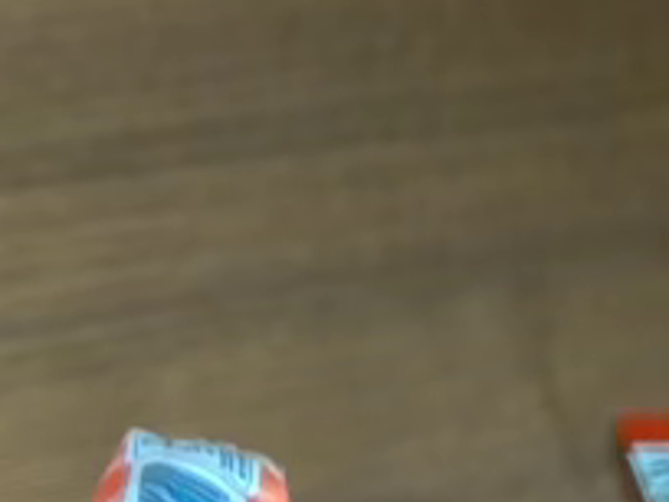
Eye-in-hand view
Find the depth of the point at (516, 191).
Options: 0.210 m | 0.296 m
0.296 m
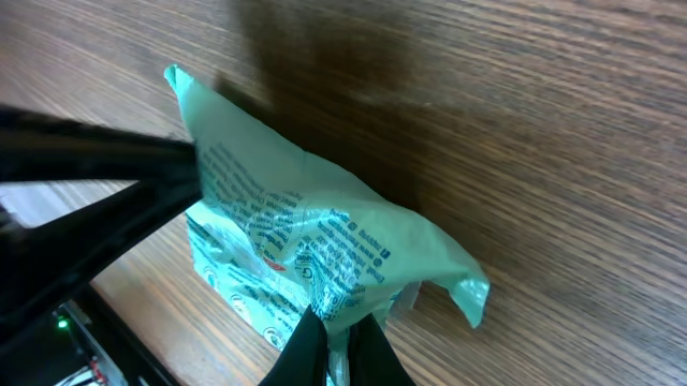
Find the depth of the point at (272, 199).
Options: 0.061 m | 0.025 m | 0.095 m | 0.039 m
0.095 m
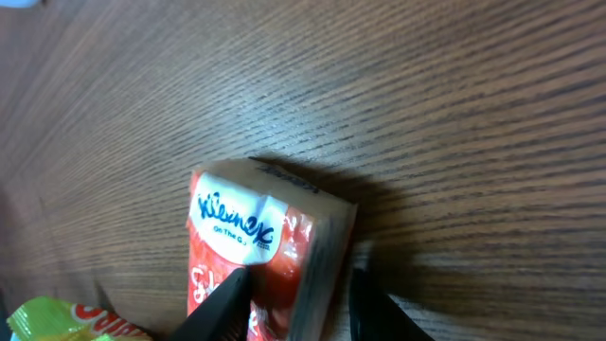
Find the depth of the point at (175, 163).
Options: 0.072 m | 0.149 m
0.149 m
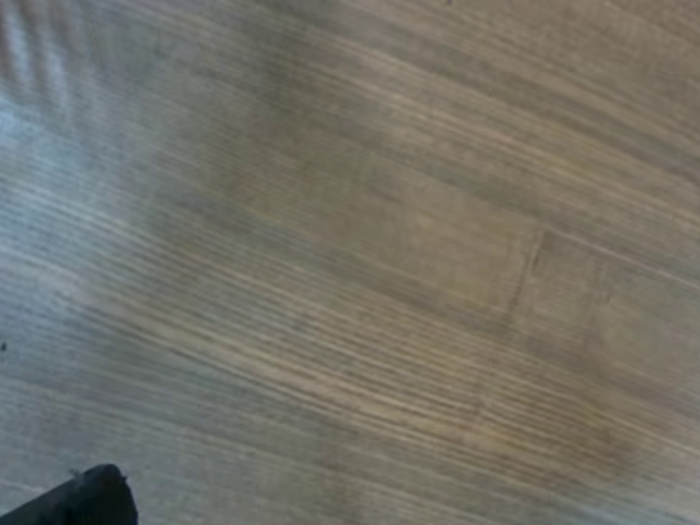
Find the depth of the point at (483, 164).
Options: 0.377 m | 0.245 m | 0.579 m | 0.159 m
0.245 m
